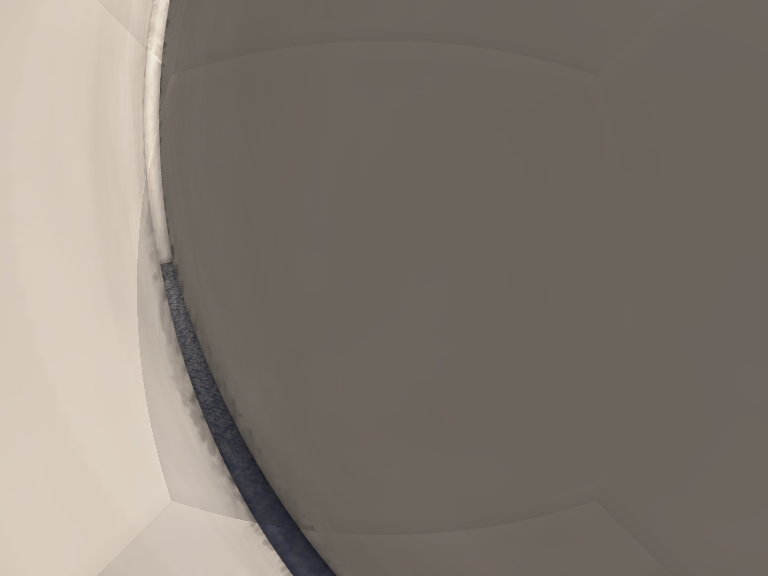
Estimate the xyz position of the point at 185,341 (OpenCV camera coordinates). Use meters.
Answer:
(-0.938, 0.253, 1.269)

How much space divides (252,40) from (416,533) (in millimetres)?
340

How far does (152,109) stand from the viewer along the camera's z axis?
4.386 ft

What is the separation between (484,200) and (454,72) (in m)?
0.036

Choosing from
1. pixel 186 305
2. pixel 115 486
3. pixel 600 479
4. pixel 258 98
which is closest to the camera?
pixel 115 486

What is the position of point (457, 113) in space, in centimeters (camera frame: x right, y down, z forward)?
(1.9, -4.6, 7.2)

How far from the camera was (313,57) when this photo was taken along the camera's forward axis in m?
0.111

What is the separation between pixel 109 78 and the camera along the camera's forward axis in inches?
4.57

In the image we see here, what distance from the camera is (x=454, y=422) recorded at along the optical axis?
10.3 centimetres

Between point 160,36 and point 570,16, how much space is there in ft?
7.456

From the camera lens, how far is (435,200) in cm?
8.6

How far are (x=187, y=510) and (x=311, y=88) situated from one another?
19.0 centimetres

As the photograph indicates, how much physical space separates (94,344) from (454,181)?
11.7 cm

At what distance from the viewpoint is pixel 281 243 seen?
0.585ft

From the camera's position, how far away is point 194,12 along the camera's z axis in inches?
12.74

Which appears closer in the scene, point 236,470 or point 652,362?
point 652,362

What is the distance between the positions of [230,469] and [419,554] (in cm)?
92.3

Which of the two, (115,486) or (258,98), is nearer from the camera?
(115,486)

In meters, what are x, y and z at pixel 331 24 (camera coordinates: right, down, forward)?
(-0.022, -0.109, 0.097)

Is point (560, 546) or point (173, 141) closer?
point (560, 546)

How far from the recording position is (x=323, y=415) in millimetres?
202

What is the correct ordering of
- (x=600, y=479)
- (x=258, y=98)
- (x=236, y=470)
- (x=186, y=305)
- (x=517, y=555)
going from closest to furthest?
(x=600, y=479) < (x=517, y=555) < (x=258, y=98) < (x=236, y=470) < (x=186, y=305)

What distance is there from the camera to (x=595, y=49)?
0.041 m
